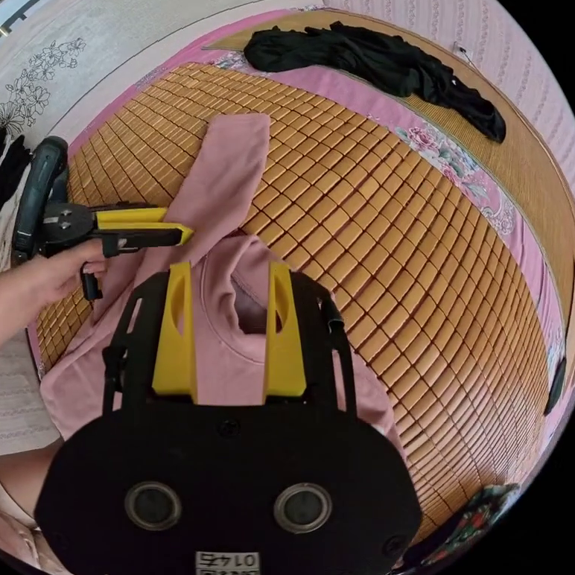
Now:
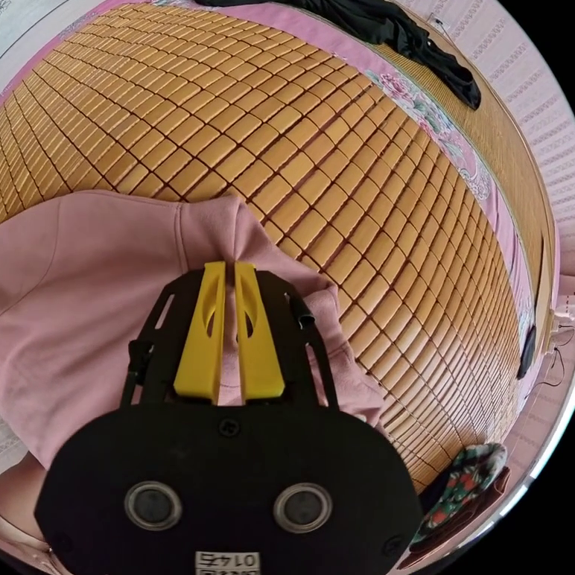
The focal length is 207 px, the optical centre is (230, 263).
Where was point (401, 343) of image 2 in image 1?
[420, 366]
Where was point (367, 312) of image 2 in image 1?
[389, 336]
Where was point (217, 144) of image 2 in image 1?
[277, 202]
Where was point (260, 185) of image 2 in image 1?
[308, 233]
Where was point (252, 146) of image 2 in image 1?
[303, 204]
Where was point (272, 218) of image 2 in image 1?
[316, 258]
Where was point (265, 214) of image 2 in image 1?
[311, 255]
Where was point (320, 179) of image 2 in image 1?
[354, 229]
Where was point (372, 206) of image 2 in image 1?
[396, 249]
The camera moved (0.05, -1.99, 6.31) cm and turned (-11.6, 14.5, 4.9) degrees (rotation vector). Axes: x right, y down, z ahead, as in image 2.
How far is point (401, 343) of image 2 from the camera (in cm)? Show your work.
Match in image 1: (420, 366)
Lens distortion: too large to triangulate
Depth by eye ≈ 15.4 cm
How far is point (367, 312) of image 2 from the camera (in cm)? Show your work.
Match in image 1: (389, 336)
Lens distortion: too large to triangulate
Depth by eye ≈ 15.9 cm
